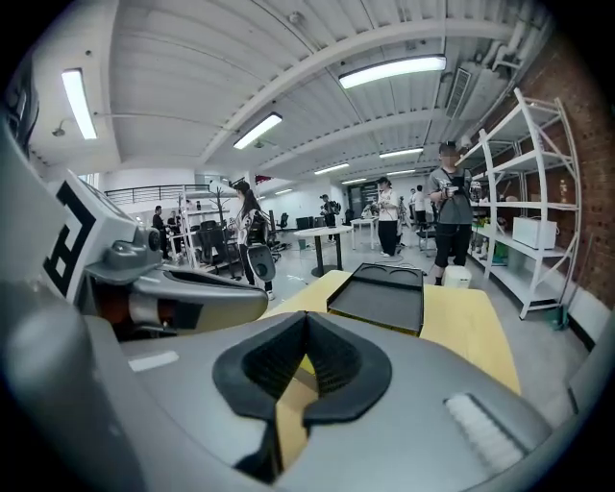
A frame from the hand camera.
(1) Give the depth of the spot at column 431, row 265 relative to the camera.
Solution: 17.7 ft
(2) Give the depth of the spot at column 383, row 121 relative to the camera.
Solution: 20.1 ft
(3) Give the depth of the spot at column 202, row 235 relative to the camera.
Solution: 20.4 ft
